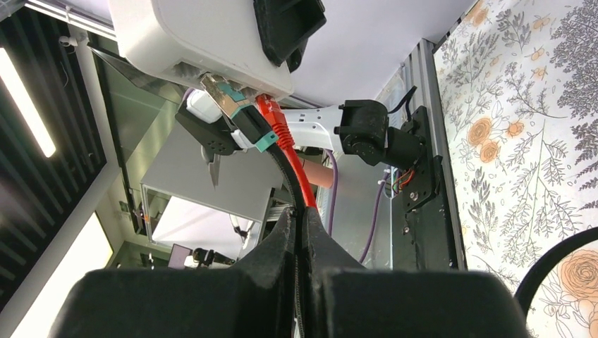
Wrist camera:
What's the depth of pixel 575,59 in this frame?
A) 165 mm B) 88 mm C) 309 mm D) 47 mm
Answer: C
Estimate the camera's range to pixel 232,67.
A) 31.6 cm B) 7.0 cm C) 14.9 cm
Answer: C
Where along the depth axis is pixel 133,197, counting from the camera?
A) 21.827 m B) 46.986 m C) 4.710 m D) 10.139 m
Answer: C
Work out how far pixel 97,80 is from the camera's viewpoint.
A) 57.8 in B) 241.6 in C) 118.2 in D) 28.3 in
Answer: C
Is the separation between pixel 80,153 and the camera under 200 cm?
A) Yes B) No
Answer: B
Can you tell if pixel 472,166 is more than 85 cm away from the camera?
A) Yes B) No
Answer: B
